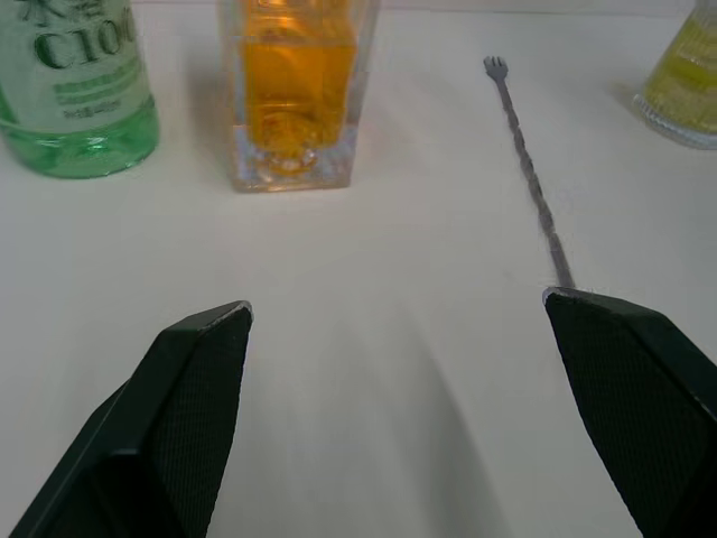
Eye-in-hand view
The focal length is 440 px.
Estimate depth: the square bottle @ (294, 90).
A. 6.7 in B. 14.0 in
A. 6.7 in
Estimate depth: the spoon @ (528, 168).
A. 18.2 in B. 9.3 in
B. 9.3 in
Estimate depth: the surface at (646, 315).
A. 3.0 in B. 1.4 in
A. 3.0 in
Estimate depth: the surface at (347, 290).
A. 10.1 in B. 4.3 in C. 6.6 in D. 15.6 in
C. 6.6 in
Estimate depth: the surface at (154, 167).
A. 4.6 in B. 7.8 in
B. 7.8 in
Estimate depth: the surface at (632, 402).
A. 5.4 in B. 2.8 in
B. 2.8 in
